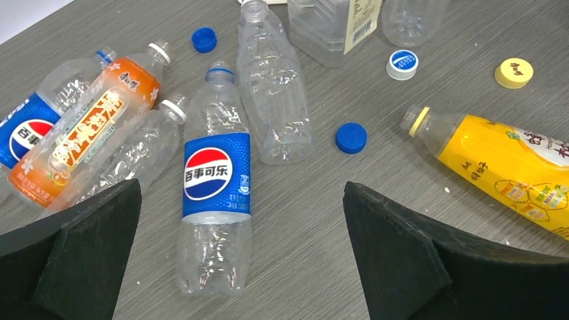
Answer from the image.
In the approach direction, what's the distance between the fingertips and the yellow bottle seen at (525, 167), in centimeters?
7.7 cm

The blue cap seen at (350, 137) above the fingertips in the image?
yep

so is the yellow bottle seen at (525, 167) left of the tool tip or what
nope

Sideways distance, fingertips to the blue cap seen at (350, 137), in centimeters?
right by 10.6 cm

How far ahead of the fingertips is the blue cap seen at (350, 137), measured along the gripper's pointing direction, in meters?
0.147 m

